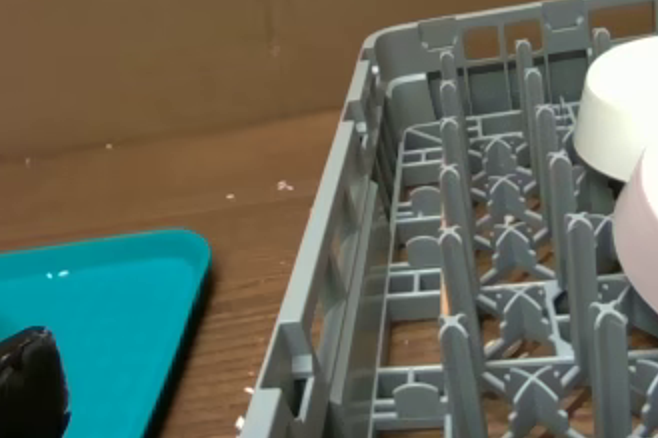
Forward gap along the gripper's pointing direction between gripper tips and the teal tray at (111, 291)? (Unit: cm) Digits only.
28.3
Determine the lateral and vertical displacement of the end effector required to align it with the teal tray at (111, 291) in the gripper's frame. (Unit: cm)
18.0 left, 21.5 down
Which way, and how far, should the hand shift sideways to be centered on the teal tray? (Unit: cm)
18.0 left
